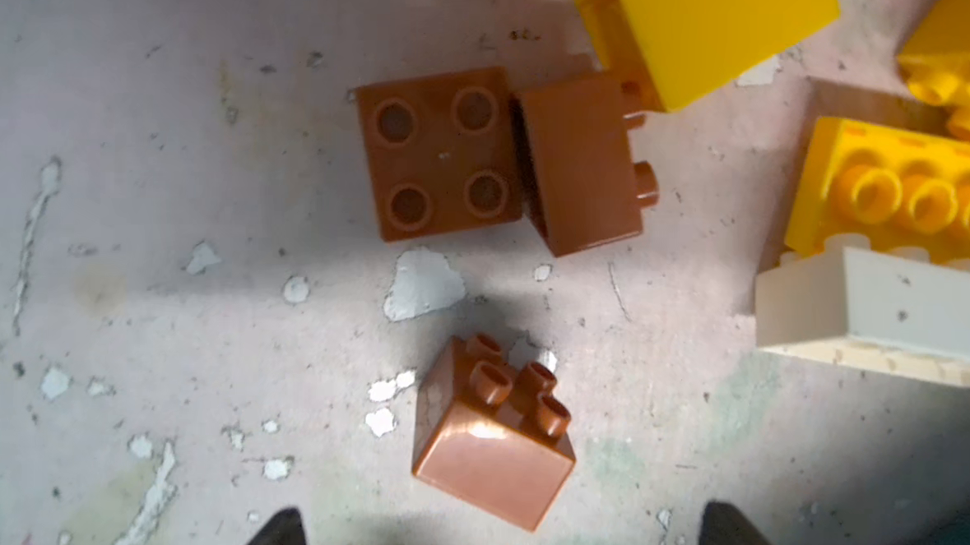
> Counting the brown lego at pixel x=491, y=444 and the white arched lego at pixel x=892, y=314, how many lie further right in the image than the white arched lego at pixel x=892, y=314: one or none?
None
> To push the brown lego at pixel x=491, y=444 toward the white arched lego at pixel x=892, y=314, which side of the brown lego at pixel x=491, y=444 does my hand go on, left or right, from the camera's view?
Left
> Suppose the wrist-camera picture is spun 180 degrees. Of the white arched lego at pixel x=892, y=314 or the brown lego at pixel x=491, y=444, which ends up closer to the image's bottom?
The white arched lego
